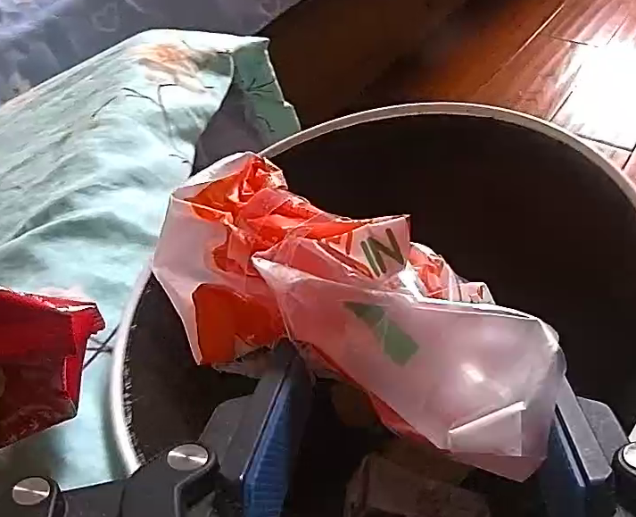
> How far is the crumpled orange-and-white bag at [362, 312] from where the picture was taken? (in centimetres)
Roughly 10.1 centimeters from the viewpoint.
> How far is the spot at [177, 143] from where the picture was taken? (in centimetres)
Roughly 33.4 centimeters from the viewpoint.
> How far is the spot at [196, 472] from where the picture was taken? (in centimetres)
Roughly 7.9 centimeters from the viewpoint.
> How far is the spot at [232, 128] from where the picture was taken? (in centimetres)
Roughly 48.6 centimeters from the viewpoint.
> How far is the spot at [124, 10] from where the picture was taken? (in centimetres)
Roughly 62.7 centimeters from the viewpoint.
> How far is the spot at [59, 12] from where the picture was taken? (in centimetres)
Roughly 58.5 centimeters from the viewpoint.
